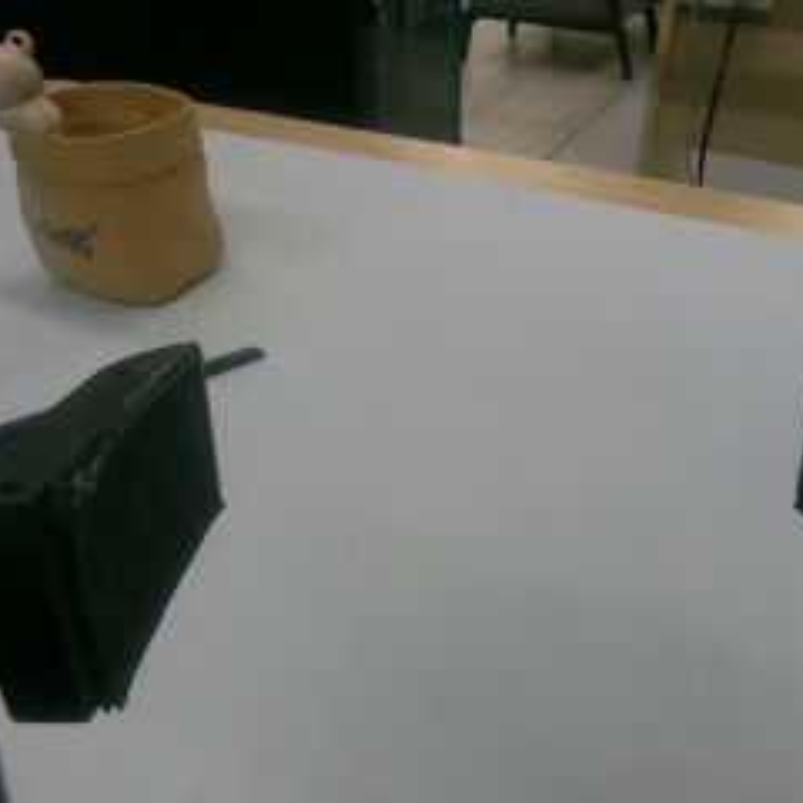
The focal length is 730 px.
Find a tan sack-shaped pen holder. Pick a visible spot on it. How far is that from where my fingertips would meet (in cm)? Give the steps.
Where the fingertips would meet: pixel (515, 443), depth ≈ 11.2 cm
Tan sack-shaped pen holder: pixel (112, 172), depth ≈ 28.8 cm
Forward = object depth - fingertip depth = 28.8 - 11.2 = 17.6 cm
Right of the fingertips ≈ -14.6 cm
Down from the fingertips ≈ -9.8 cm
Distance = √(forward² + right² + down²) = √(17.6² + (-14.6)² + (-9.8)²) = 24.9 cm
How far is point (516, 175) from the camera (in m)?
0.51
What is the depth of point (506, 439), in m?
0.26
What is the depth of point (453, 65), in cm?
209.1
